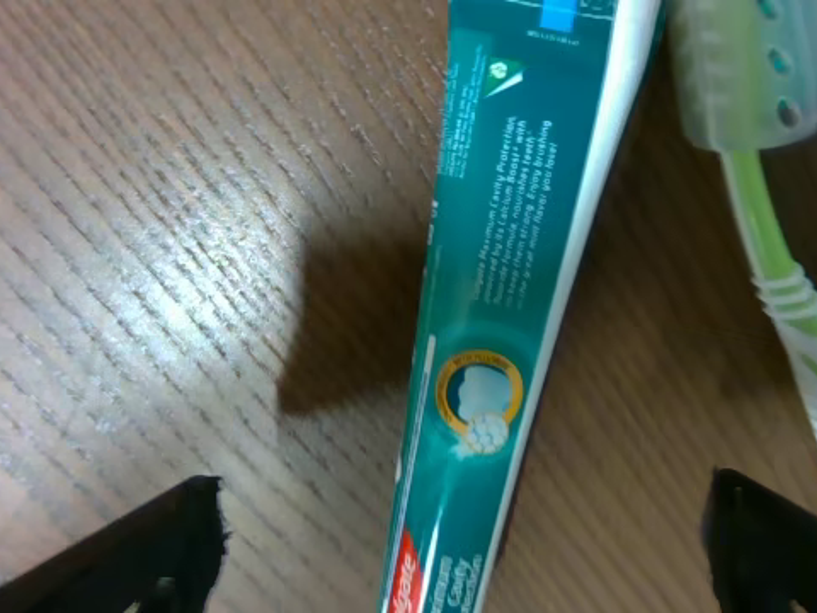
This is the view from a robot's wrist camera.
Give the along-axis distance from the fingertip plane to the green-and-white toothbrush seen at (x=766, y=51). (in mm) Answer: Something like 21mm.
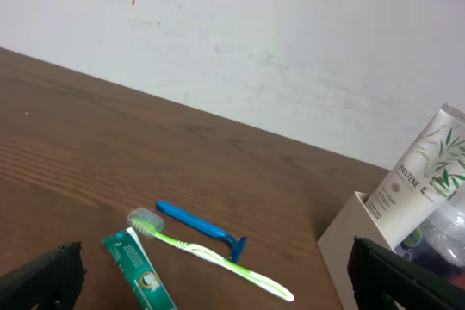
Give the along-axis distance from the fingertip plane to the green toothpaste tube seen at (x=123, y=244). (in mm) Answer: Something like 134mm.
